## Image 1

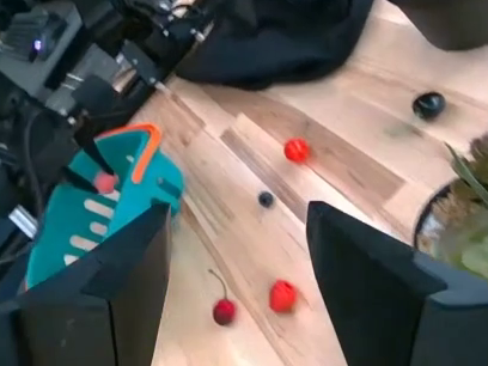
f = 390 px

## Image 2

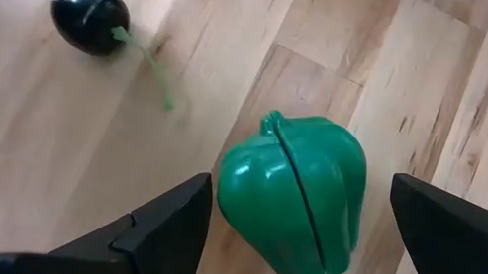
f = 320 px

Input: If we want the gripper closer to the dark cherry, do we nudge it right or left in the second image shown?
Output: left
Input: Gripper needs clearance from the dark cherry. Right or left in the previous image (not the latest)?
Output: left
